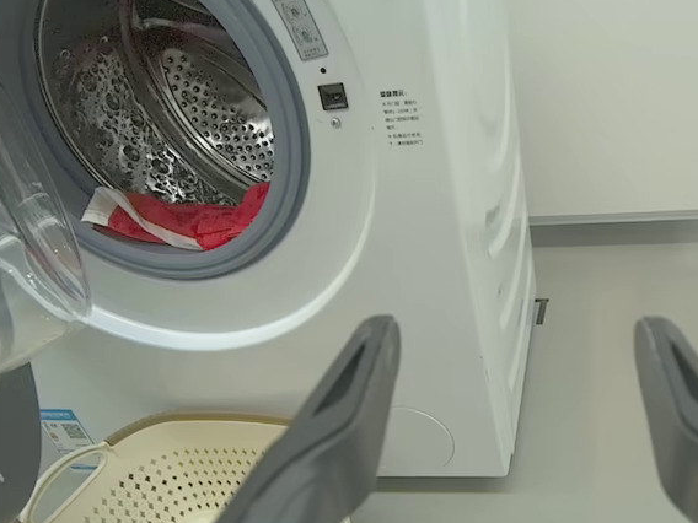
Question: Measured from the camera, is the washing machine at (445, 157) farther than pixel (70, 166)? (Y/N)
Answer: N

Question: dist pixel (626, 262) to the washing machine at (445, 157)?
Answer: around 0.694 meters

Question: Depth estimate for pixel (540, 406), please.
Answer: around 0.760 meters

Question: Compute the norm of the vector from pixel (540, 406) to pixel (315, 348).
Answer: around 0.330 meters

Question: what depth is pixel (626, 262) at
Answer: around 1.039 meters

